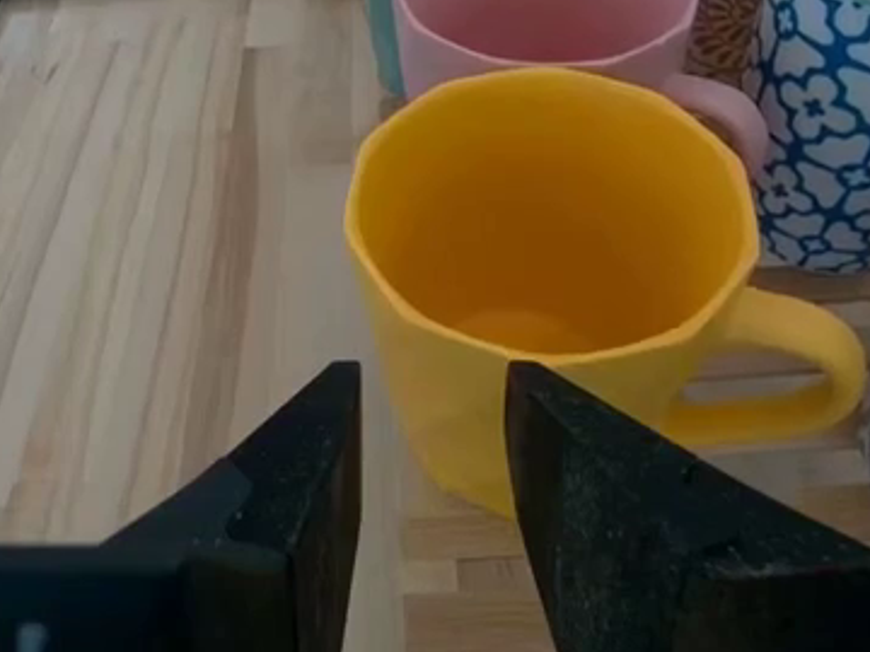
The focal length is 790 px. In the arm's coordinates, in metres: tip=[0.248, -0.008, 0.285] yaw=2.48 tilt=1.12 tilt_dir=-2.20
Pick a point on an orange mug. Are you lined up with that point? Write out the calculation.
Orange mug: pixel (566, 286)
Going straight down, the gripper lands: below the image
Offset right in the image ≈ 0.041 m
Offset up in the image ≈ 0.099 m
Image right, in the arm's axes = (cos(yaw), sin(yaw)) = (cos(2.48), sin(2.48)) = (-0.789, 0.614)
Image up, in the arm's axes = (-sin(yaw), cos(yaw)) = (-0.614, -0.789)
Move = offset right × image right + offset up × image up = 0.041 × (-0.789, 0.614) + 0.099 × (-0.614, -0.789) = (-0.093, -0.053) m
New position = tip + move = (0.248, -0.008) + (-0.093, -0.053) = (0.155, -0.061) m
Length of the move = √((-0.093)² + (-0.053)²) = 0.107 m
Lined up (within 0.02 m)? 0.107 ≥ 0.02, so no
